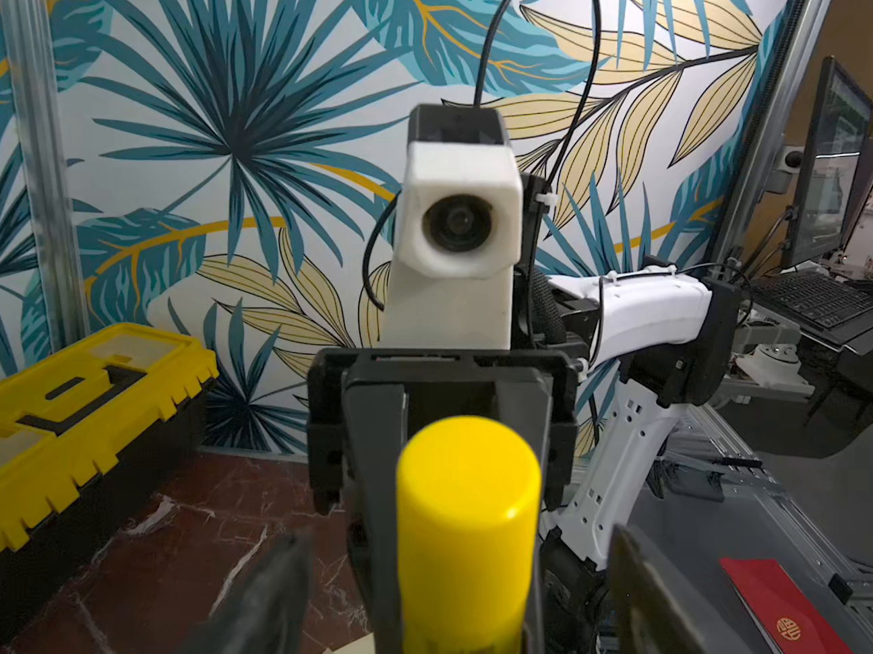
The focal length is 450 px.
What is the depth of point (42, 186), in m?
0.645
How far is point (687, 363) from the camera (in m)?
0.433
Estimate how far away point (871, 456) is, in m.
1.087
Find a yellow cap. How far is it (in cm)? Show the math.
Location: (470, 467)
Edge pixels: (398, 552), (533, 552)
Size in pixels = 533 - 398 = 135 px
True size ≈ 2.3 cm
Distance = focal length * true size / size in pixels = 450 * 2.3 / 135 = 7.7 cm
